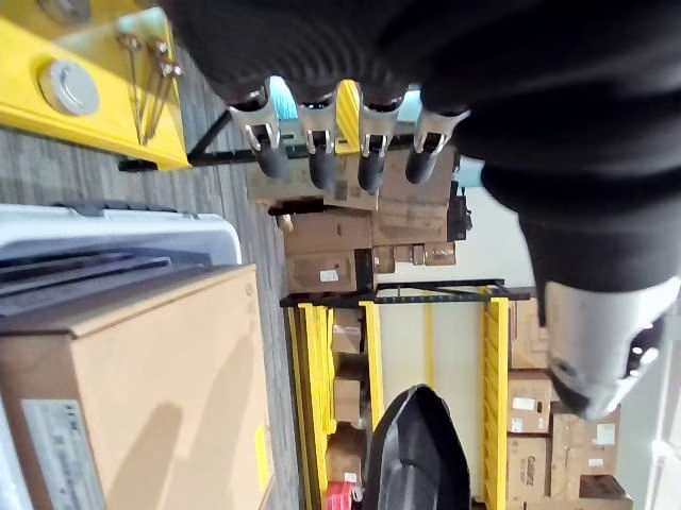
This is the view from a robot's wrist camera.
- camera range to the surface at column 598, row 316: 11.6 cm
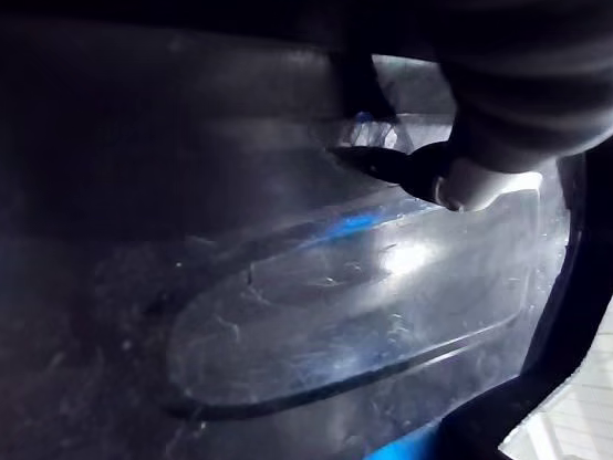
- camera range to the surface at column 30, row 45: 16.6 cm
